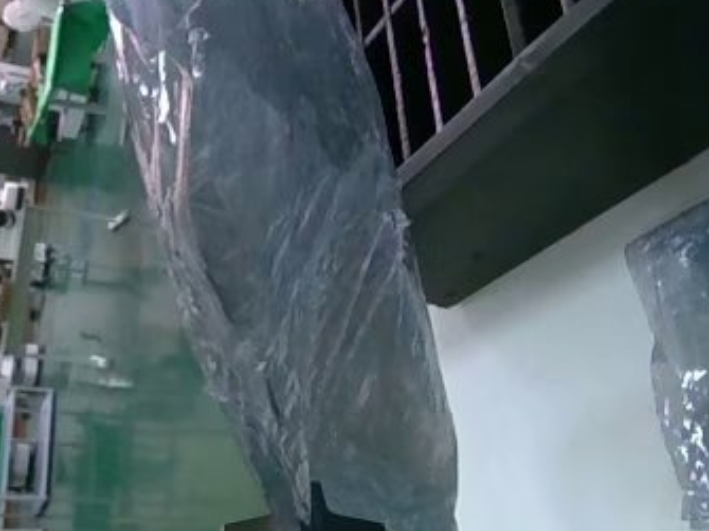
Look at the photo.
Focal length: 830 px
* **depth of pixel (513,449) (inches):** 23.8
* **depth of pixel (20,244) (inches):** 175.1
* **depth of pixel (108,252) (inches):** 212.1
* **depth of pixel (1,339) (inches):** 181.8
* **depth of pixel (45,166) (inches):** 288.6
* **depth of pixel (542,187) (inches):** 20.9
